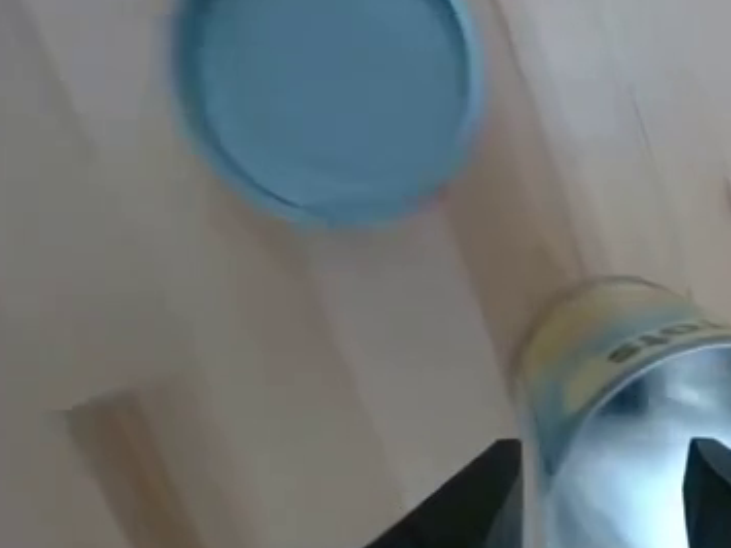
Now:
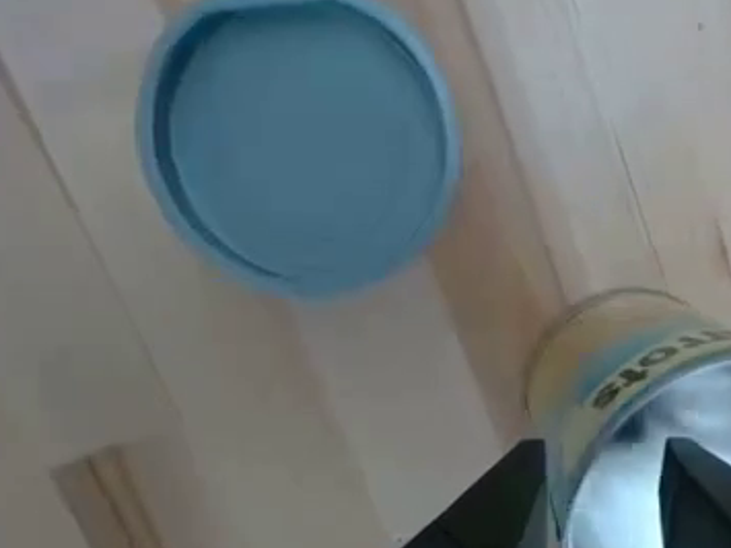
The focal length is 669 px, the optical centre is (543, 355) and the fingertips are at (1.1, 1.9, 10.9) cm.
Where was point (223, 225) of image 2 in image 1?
[241, 147]
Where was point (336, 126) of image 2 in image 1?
[364, 56]
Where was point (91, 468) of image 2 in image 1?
[105, 413]
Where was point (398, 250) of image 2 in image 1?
[414, 191]
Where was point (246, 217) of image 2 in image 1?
[268, 139]
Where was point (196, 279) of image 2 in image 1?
[214, 209]
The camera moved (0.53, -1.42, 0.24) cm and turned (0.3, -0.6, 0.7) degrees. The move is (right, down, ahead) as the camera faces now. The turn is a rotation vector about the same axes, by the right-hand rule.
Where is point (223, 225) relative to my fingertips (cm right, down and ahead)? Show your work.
In image 1: (241, 147)
Lens distortion: small
Without the rotation = (241, 147) rotated by (-0.3, 0.6, -0.7) degrees = (247, 155)
Parallax in y = 155 - 225 = -70 px
Pixels from centre = 155 - 355 = -200 px
Depth = (focal length * move down - pixels from centre * move ahead) / parallax = (669 * (-1.42) - (-200) * 0.24) / (-70) = (-949.98 - (-48)) / (-70) = -901.98 / (-70) = 12.9 cm
Right of the camera = (x - centre x) * depth / focal length = (223 - 543) * 12.9 / 669 = -6.2 cm
Down from the camera = (y - centre y) * depth / focal length = (225 - 355) * 12.9 / 669 = -2.5 cm
From the fingertips = (right, down, depth) - fingertips = (-6.2, -2.5, 12.9) - (1.1, 1.9, 10.9) = (-7.3, -4.4, 2.0) cm
Between the fingers? no
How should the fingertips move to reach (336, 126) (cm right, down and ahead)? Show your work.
In image 1: (364, 56)
Lens distortion: small
Without the rotation = (364, 56) rotated by (-0.3, 0.6, -0.7) degrees = (368, 63)
Parallax in y = 63 - 126 = -63 px
Pixels from centre = 63 - 355 = -292 px
Depth = (focal length * move down - pixels from centre * move ahead) / parallax = (669 * (-1.42) - (-292) * 0.24) / (-63) = (-949.98 - (-70.08)) / (-63) = -879.9 / (-63) = 14.0 cm
Right of the camera = (x - centre x) * depth / focal length = (336 - 543) * 14.0 / 669 = -4.3 cm
Down from the camera = (y - centre y) * depth / focal length = (126 - 355) * 14.0 / 669 = -4.8 cm
From the fingertips = (right, down, depth) - fingertips = (-4.3, -4.8, 14.0) - (1.1, 1.9, 10.9) = (-5.4, -6.7, 3.1) cm
Between the fingers? no
